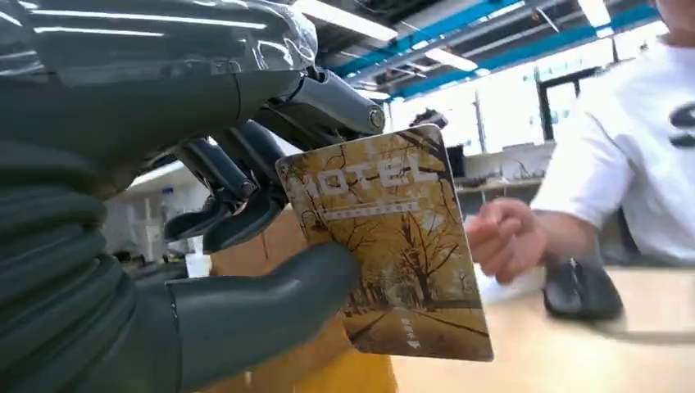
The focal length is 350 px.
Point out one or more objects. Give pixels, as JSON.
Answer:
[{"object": "card", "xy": [391, 246]}]

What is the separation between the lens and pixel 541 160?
2215mm

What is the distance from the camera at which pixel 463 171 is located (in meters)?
2.62
